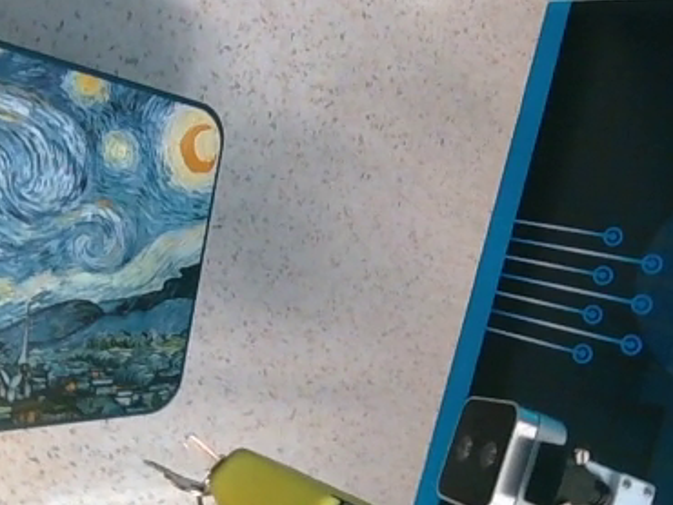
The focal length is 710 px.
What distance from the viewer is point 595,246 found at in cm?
65.6

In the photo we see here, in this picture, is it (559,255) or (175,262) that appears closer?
(175,262)

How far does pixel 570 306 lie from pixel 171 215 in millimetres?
474

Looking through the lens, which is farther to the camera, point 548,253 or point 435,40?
point 548,253

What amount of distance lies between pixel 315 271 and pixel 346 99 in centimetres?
11.5

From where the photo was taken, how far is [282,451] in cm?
47.9

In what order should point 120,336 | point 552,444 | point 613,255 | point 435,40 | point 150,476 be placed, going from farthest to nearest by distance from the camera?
point 613,255 > point 435,40 > point 150,476 > point 120,336 > point 552,444

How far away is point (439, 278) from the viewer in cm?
59.7

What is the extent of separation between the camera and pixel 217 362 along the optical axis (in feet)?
1.370

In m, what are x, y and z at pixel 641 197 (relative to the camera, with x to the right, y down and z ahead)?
(0.276, -0.050, 0.642)

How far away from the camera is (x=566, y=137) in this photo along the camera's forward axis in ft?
2.291

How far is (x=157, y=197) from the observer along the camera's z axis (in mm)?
274

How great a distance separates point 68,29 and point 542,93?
51.7 centimetres

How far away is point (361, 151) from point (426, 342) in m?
0.193

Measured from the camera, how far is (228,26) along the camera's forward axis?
0.382m

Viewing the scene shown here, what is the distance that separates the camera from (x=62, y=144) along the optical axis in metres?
0.240

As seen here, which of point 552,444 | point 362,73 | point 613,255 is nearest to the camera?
point 552,444

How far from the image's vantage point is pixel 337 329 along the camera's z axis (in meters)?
0.502

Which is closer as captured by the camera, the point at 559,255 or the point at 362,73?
the point at 362,73

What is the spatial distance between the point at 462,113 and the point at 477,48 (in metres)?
0.055

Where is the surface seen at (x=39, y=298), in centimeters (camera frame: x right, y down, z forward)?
(-10.3, 1.6, 24.3)

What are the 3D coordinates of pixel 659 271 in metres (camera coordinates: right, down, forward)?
(0.282, 0.017, 0.618)

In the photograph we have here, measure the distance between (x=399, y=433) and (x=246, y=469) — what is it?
386 mm
